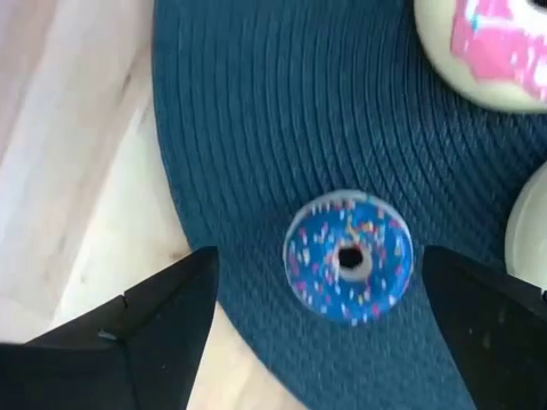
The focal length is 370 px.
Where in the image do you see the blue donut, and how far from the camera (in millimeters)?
(348, 256), 142 millimeters

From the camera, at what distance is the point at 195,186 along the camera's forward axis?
156 mm

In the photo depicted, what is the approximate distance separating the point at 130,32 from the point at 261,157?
74 mm

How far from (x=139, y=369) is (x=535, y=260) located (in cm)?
13.2

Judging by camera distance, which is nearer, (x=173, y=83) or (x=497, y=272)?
(x=497, y=272)

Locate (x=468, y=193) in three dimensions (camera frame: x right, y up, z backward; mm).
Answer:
(80, 5, -146)

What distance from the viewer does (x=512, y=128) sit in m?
0.14

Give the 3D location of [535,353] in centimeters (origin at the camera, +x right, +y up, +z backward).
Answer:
(4.6, -2.6, -6.3)

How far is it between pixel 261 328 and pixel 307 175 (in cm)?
6.9

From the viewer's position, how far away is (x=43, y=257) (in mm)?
166

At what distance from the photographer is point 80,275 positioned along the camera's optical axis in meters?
0.17

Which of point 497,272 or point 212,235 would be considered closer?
point 497,272

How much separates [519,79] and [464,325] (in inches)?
3.36

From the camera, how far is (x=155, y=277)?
84mm

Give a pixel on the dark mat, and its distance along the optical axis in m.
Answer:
(262, 125), 0.151 m

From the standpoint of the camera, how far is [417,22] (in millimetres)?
132

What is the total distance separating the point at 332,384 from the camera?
16.1cm

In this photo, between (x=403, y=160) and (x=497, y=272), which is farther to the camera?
(x=403, y=160)

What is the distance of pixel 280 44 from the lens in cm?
14.5
